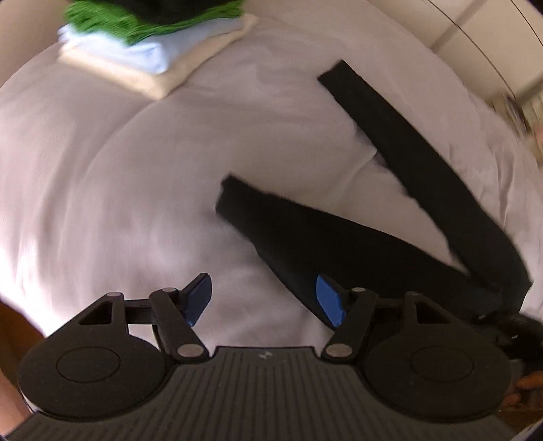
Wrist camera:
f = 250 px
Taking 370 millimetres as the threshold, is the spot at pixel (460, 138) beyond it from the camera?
yes
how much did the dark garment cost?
can't tell from the photo
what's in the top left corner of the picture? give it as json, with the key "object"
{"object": "stack of folded cloths"}
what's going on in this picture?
a wrist or gripper camera looks down at a dark piece of clothing spread out on a pale sheet, with a pile of folded cloths at the top left and black gripper parts along the bottom.
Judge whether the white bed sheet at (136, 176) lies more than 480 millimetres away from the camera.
no
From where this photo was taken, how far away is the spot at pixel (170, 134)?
Estimated at 293 millimetres.
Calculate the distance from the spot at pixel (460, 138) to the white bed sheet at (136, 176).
~830 millimetres
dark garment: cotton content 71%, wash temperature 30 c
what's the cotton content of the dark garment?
the dark garment is 71% cotton.
